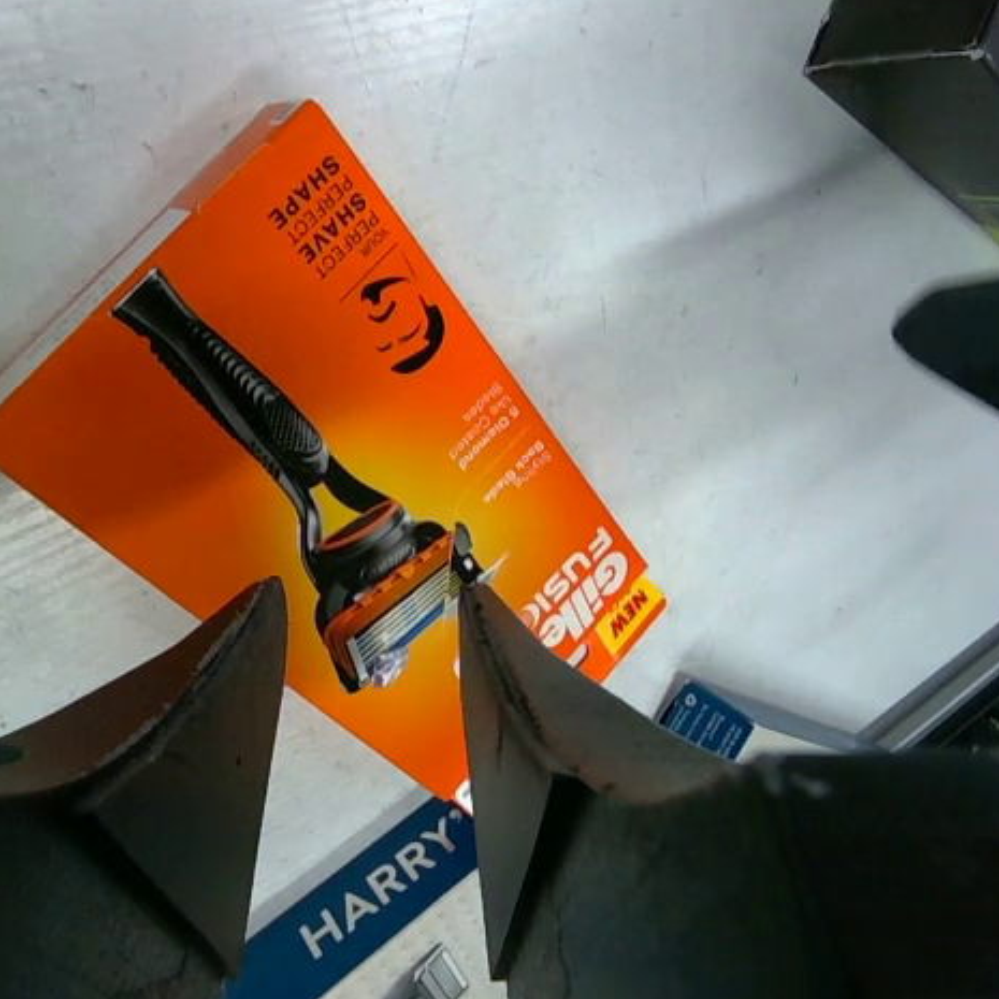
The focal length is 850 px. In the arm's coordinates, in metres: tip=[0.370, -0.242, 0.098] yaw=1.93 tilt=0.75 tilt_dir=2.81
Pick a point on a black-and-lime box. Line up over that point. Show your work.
Black-and-lime box: at (963, 69)
Going straight down, the gripper lands at: (257, 501)
Error right in the picture ≈ 0.209 m
Error up in the picture ≈ 0.103 m
Picture right, in the arm's axes = (cos(yaw), sin(yaw)) = (cos(1.93), sin(1.93)) = (-0.352, 0.936)
Picture up, in the arm's axes = (-sin(yaw), cos(yaw)) = (-0.936, -0.352)
Move = error right × picture right + error up × picture up = 0.209 × (-0.352, 0.936) + 0.103 × (-0.936, -0.352) = (-0.170, 0.159) m
Goal = tip + move = (0.370, -0.242) + (-0.170, 0.159) = (0.200, -0.083) m
Distance to move = √((-0.170)² + 0.159²) = 0.233 m
Lined up before moving (within 0.02 m)? 0.233 ≥ 0.02, so no
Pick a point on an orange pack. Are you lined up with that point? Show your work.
Orange pack: at (267, 398)
Going straight down, the gripper lands at: (257, 501)
Error right in the picture ≈ 0.004 m
Error up in the picture ≈ 0.024 m
Picture right, in the arm's axes = (cos(yaw), sin(yaw)) = (cos(1.93), sin(1.93)) = (-0.352, 0.936)
Picture up, in the arm's axes = (-sin(yaw), cos(yaw)) = (-0.936, -0.352)
Move = error right × picture right + error up × picture up = 0.004 × (-0.352, 0.936) + 0.024 × (-0.936, -0.352) = (-0.024, -0.005) m
Goal = tip + move = (0.370, -0.242) + (-0.024, -0.005) = (0.346, -0.247) m
Distance to move = √((-0.024)² + (-0.005)²) = 0.025 m
Lined up (within 0.02 m)? 0.025 ≥ 0.02, so no
